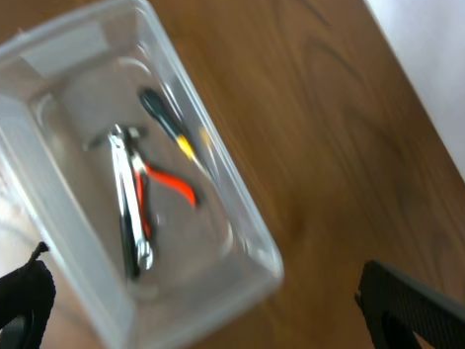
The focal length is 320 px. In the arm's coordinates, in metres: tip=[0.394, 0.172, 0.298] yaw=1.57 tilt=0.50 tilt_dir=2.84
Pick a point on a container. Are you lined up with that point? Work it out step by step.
Container: at (51, 87)
Where the gripper would land: (164, 209)
Offset right in the image ≈ -0.138 m
Offset up in the image ≈ 0.146 m
Image right, in the arm's axes = (cos(yaw), sin(yaw)) = (cos(1.57), sin(1.57)) = (0.001, 1.000)
Image up, in the arm's axes = (-sin(yaw), cos(yaw)) = (-1.000, 0.001)
Move = offset right * image right + offset up * image up = -0.138 * (0.001, 1.000) + 0.146 * (-1.000, 0.001) = (-0.146, -0.138) m
Goal = tip + move = (0.394, 0.172) + (-0.146, -0.138) = (0.248, 0.034) m
Distance to move = sqrt((-0.146)^2 + (-0.138)^2) = 0.201 m
Lined up (within 0.02 m)? 0.201 >= 0.02, so no
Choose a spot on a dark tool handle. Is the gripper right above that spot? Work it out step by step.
Dark tool handle: at (150, 98)
Where the gripper would land: (164, 209)
Offset right in the image ≈ -0.020 m
Offset up in the image ≈ 0.134 m
Image right, in the arm's axes = (cos(yaw), sin(yaw)) = (cos(1.57), sin(1.57)) = (0.001, 1.000)
Image up, in the arm's axes = (-sin(yaw), cos(yaw)) = (-1.000, 0.001)
Move = offset right * image right + offset up * image up = -0.020 * (0.001, 1.000) + 0.134 * (-1.000, 0.001) = (-0.134, -0.020) m
Goal = tip + move = (0.394, 0.172) + (-0.134, -0.020) = (0.260, 0.152) m
Distance to move = sqrt((-0.134)^2 + (-0.020)^2) = 0.135 m
Lined up (within 0.02 m)? 0.135 >= 0.02, so no
